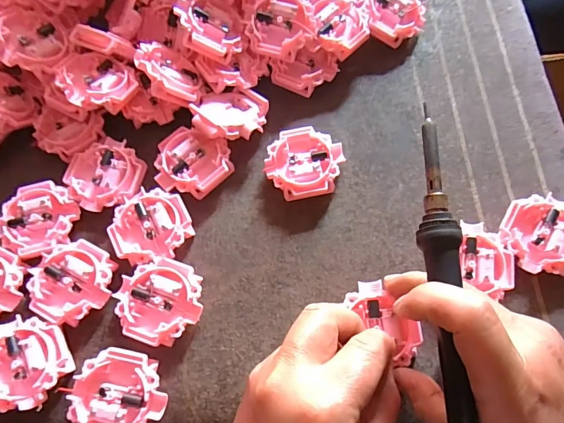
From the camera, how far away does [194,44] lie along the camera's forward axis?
1.027 ft

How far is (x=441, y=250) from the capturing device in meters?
0.204

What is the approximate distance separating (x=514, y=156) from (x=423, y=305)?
0.174m

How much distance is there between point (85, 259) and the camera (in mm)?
280

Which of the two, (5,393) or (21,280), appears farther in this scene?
(21,280)

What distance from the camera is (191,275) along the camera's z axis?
0.270 m

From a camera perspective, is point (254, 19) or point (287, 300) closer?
point (287, 300)

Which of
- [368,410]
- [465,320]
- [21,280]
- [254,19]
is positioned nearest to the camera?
[465,320]

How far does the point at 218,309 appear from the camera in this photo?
0.891ft

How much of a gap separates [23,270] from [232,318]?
14.3 cm

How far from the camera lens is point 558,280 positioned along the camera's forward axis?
255mm

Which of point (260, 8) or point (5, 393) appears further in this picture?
point (260, 8)

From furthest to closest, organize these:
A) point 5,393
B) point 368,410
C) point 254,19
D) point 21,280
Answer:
point 254,19, point 21,280, point 5,393, point 368,410

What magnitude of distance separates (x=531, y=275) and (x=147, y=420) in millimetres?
255

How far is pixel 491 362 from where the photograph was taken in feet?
0.551

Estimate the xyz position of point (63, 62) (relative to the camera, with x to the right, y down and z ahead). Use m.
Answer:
(-0.158, -0.108, 0.320)

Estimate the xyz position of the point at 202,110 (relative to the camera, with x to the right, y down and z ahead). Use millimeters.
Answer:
(-57, -72, 309)

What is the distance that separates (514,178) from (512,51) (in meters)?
0.118

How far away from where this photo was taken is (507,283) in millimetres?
248

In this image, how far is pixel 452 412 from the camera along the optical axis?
0.185 metres

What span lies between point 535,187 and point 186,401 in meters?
0.276

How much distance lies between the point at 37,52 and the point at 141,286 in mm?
191

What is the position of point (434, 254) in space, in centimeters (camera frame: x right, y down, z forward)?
(7.9, 2.2, 20.6)
